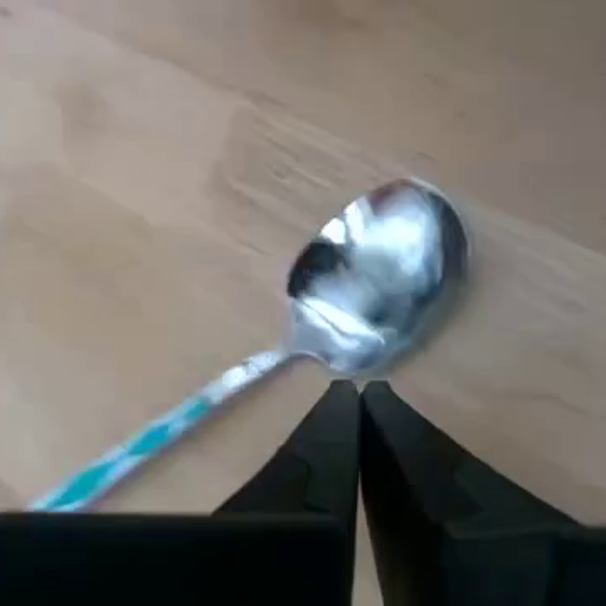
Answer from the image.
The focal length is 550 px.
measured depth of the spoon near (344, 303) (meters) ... 0.136
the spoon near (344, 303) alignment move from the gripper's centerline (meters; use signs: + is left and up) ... 0.001, 0.008
